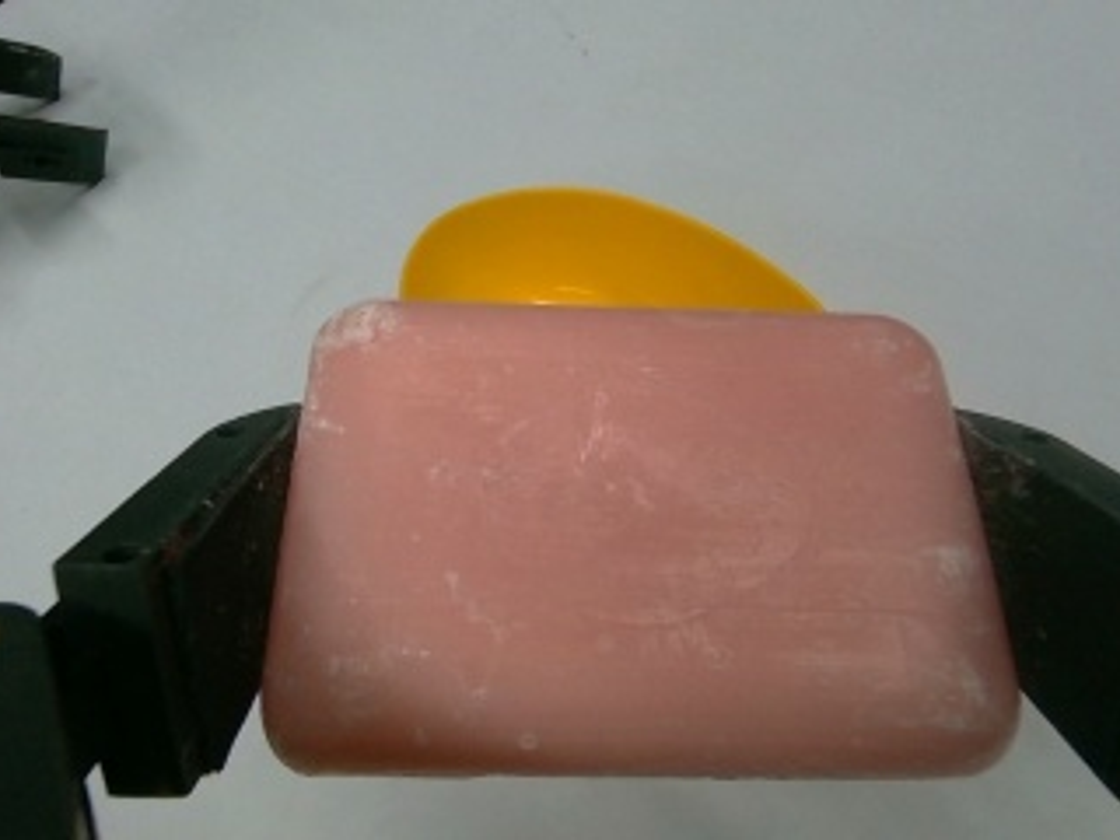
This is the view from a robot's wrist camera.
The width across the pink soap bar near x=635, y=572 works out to 1.9 in.
